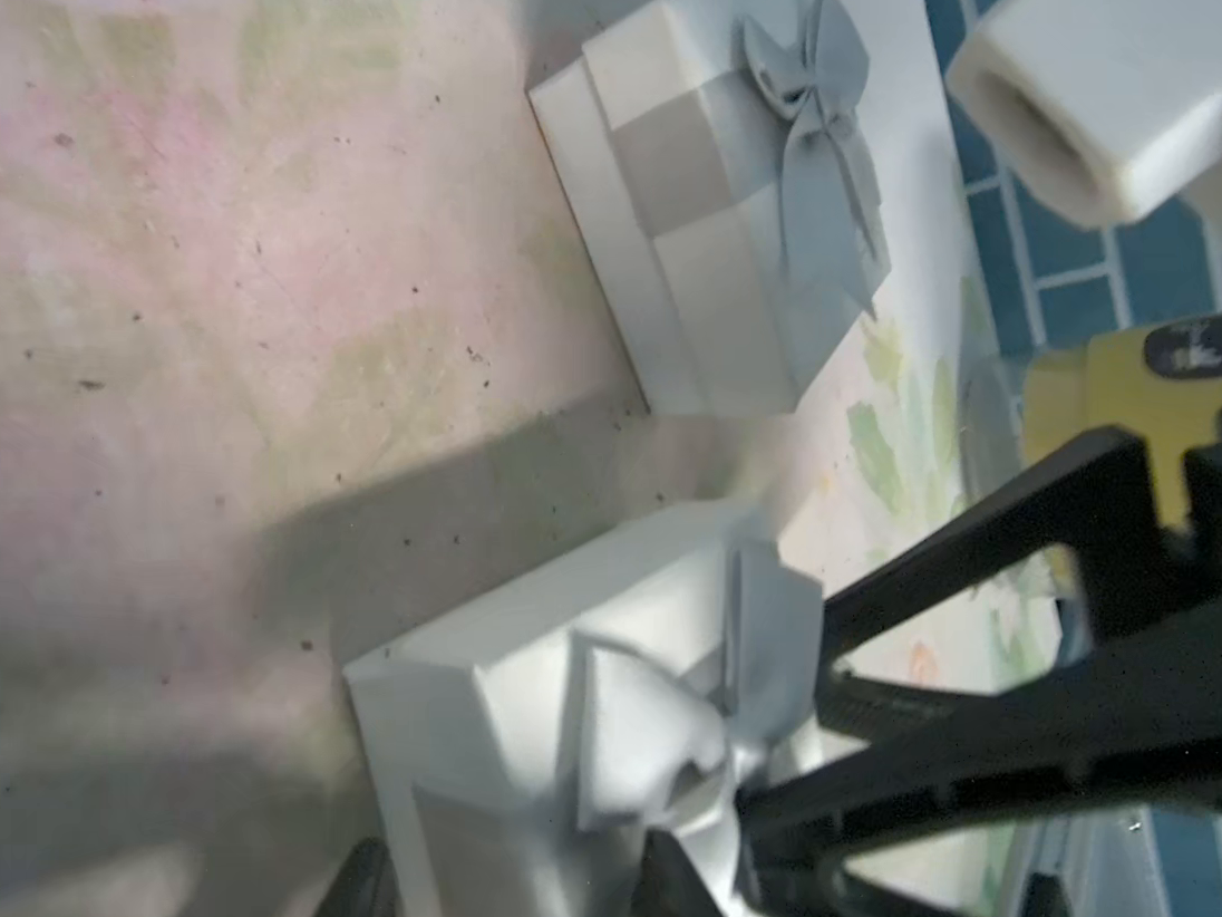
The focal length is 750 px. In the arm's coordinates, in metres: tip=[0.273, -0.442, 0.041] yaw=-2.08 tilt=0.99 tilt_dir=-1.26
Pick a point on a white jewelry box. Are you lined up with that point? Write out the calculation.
White jewelry box: at (485, 816)
Where the gripper would land if lowered vertically: (513, 845)
Error right in the image ~ -0.005 m
Error up in the image ~ 0.004 m
Image right, in the arm's axes = (cos(yaw), sin(yaw)) = (cos(-2.08), sin(-2.08)) = (-0.487, -0.873)
Image up, in the arm's axes = (-sin(yaw), cos(yaw)) = (0.873, -0.487)
Move = error right * image right + error up * image up = -0.005 * (-0.487, -0.873) + 0.004 * (0.873, -0.487) = (0.006, 0.002) m
Target = tip + move = (0.273, -0.442) + (0.006, 0.002) = (0.279, -0.440) m
Length of the move = sqrt(0.006**2 + 0.002**2) = 0.006 m
Lined up (within 0.02 m)? 0.006 < 0.02, so yes
